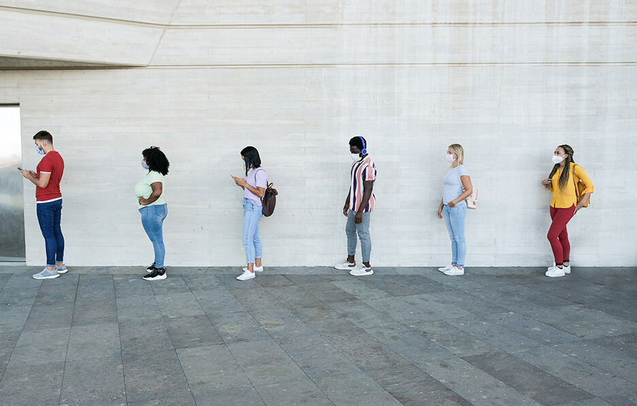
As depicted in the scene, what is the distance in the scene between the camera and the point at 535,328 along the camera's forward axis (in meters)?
5.34

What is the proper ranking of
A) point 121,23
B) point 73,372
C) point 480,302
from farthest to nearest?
point 121,23 → point 480,302 → point 73,372

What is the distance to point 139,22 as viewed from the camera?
751cm

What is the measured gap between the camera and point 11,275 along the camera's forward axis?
746cm

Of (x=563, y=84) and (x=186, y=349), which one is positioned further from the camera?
(x=563, y=84)

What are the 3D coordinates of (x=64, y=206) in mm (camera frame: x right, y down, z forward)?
(-3739, 55, 7965)

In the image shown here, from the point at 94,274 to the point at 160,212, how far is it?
4.61ft

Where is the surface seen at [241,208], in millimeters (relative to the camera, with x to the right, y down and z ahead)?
(-1136, 76, 8016)

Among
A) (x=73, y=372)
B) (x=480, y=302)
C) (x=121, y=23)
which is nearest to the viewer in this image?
(x=73, y=372)

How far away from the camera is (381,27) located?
7.84m

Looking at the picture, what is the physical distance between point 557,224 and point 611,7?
130 inches

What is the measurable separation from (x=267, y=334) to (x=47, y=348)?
1952 millimetres

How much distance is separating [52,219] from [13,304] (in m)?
1.53

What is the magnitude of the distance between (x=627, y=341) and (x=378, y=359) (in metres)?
2.40

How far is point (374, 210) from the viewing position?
810 cm

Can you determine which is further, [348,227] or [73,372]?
[348,227]

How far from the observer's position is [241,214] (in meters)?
8.02

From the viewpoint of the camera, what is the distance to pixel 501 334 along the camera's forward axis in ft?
17.0

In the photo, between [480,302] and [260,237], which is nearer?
[480,302]

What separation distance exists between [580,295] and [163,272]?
537 cm

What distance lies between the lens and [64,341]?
497 centimetres

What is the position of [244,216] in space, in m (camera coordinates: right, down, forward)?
(-1.00, 0.19, 7.28)

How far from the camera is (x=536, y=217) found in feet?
26.8
